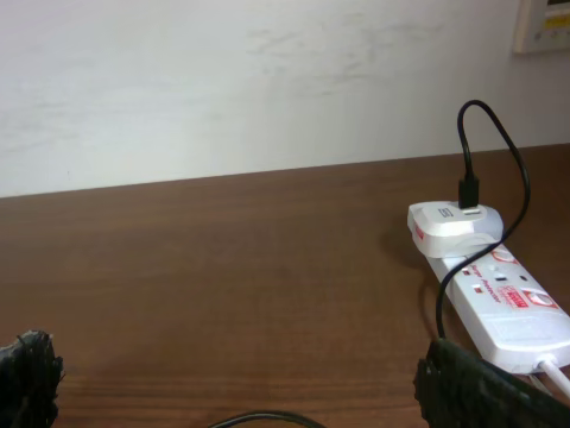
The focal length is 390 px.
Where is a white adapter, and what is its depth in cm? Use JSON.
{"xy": [453, 231], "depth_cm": 33.0}
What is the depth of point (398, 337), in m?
0.305
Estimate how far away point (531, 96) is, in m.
0.552
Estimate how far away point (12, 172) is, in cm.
64.9
